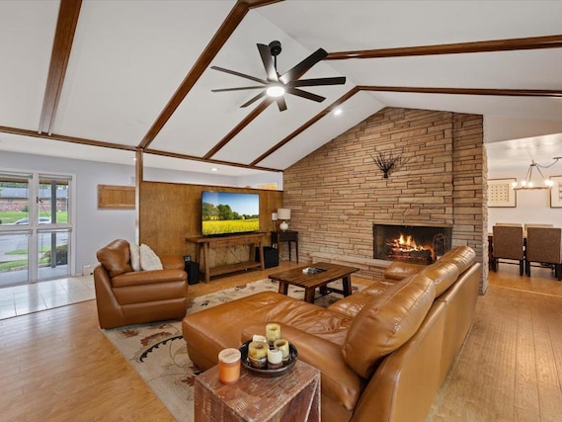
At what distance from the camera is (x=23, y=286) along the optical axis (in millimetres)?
4385

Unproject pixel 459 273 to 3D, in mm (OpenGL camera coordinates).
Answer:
(1427, -500, -2176)

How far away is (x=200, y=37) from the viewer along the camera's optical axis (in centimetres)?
265

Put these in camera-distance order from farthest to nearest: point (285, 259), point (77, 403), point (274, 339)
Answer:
point (285, 259), point (77, 403), point (274, 339)

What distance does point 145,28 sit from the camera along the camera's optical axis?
240 centimetres

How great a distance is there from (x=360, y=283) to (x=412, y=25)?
3.71 meters

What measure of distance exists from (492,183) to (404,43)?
272 inches

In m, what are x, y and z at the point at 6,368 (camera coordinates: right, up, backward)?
(-2.27, -1.30, -2.04)

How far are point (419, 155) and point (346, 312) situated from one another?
11.6 ft

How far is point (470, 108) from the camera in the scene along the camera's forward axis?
3.87 meters

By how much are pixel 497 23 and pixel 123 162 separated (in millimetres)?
6283

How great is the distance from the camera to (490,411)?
5.79 feet

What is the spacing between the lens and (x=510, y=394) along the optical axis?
194 centimetres

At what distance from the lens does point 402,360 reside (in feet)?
3.64

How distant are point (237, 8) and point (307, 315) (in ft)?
9.40

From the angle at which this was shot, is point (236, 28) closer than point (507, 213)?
Yes

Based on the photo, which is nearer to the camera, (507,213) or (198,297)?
(198,297)

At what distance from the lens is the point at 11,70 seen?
2.43m

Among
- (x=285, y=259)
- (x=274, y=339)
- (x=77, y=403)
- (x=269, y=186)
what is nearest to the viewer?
(x=274, y=339)

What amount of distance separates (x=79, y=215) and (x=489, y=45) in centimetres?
677

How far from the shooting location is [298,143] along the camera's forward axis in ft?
18.5

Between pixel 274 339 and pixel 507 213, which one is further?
pixel 507 213

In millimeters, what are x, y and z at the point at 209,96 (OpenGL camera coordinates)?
(-982, 1567, -3522)
